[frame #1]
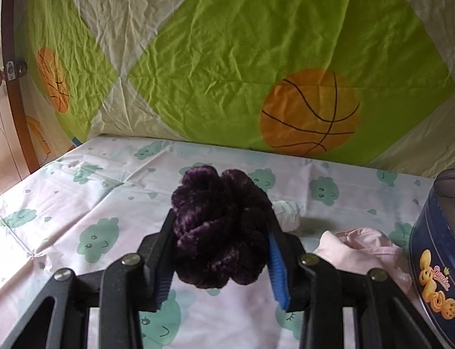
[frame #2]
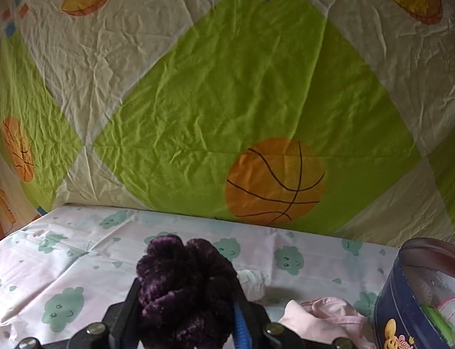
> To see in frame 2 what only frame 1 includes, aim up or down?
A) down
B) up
A
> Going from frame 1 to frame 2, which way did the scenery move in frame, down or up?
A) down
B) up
A
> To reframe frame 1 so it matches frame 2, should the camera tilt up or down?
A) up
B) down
A
